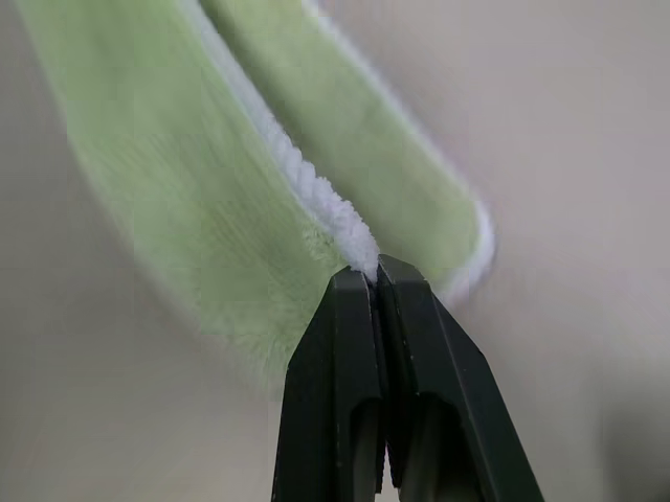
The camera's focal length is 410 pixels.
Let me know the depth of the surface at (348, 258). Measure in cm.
about 8.9 centimeters
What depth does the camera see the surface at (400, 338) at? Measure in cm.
about 6.6 centimeters
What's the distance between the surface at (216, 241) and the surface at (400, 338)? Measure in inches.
about 2.7 inches
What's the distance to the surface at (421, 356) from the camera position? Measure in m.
about 0.062 meters
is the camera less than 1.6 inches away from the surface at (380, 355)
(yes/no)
no
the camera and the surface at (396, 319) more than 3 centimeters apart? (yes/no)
yes
